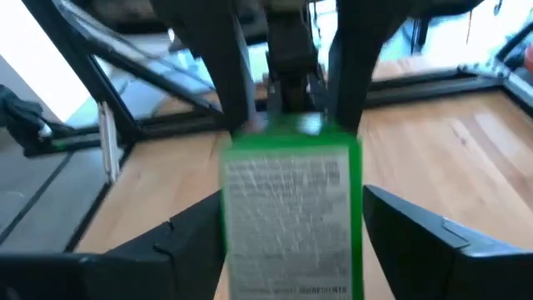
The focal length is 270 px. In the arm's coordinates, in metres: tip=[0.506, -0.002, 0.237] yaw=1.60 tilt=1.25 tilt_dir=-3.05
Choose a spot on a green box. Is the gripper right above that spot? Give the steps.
Green box: pixel (291, 167)
Where the gripper would land: (297, 196)
Offset right in the picture ≈ 0.001 m
Offset up in the picture ≈ -0.016 m, ignoring height (the point only appears above the landing spot because of the viewpoint)
Picture right, in the arm's axes = (cos(yaw), sin(yaw)) = (cos(1.60), sin(1.60)) = (-0.029, 1.000)
Picture up, in the arm's axes = (-sin(yaw), cos(yaw)) = (-1.000, -0.029)
Move = offset right · picture right + offset up · picture up = 0.001 · (-0.029, 1.000) + (-0.016) · (-1.000, -0.029) = (0.016, 0.001) m
New position = tip + move = (0.506, -0.002) + (0.016, 0.001) = (0.522, -0.001) m
Length of the move = √(0.016² + 0.001²) = 0.016 m
Lined up (within 0.02 m)? 0.016 < 0.02, so yes
